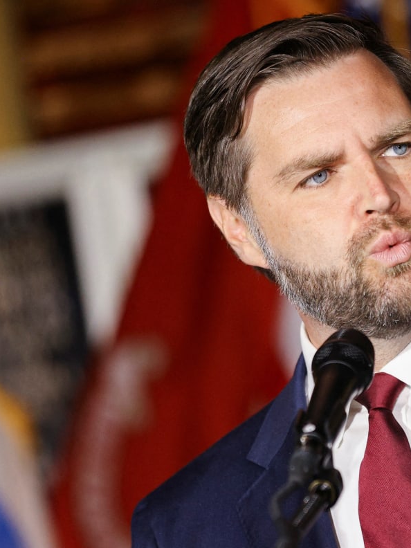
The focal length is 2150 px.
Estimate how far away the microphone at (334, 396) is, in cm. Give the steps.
Edges: (350, 328), (316, 479)
Actual size across the line of sight ≈ 16.2 cm
Size in the image = √((350 - 316)² + (479 - 328)²) = 155 px
Depth = focal length · actual size / size in the image = 2150 · 16.2 / 155 = 224.7 cm
